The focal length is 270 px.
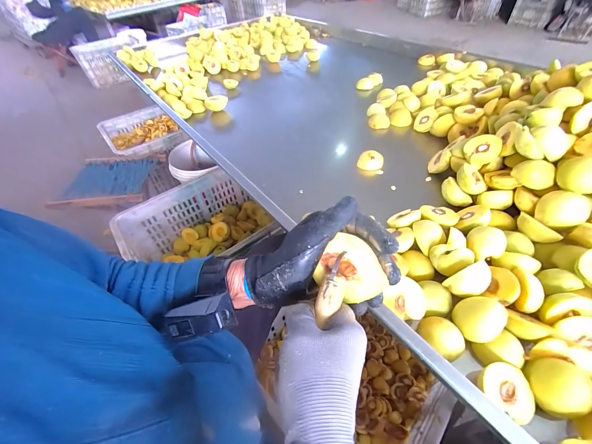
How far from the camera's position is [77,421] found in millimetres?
173

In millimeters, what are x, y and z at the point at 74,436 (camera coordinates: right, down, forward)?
(-139, 134, 168)

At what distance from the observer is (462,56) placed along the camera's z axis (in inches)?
41.60

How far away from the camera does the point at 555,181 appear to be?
1.537ft

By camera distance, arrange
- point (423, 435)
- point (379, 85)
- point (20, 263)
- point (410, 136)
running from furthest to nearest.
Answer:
point (379, 85) → point (410, 136) → point (423, 435) → point (20, 263)

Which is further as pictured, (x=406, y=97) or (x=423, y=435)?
(x=406, y=97)

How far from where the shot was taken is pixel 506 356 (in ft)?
1.14

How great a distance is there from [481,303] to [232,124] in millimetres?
892

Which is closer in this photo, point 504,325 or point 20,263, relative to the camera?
point 20,263

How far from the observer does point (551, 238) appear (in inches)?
17.60

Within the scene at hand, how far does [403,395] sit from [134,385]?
1.690ft

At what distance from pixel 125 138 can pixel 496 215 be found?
1.45 metres

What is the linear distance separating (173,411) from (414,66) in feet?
4.72

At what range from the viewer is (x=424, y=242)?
1.538ft

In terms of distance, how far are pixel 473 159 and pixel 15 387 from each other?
710mm

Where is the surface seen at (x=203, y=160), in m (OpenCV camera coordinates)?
(-0.391, -0.257, 1.136)

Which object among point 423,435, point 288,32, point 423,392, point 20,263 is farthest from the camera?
point 288,32

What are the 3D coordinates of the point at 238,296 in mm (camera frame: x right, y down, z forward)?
(-61, 79, 284)

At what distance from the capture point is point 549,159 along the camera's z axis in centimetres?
48.9

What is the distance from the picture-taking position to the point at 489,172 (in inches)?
22.28

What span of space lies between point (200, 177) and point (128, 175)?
11.64 inches

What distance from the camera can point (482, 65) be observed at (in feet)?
3.34

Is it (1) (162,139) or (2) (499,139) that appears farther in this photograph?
(1) (162,139)
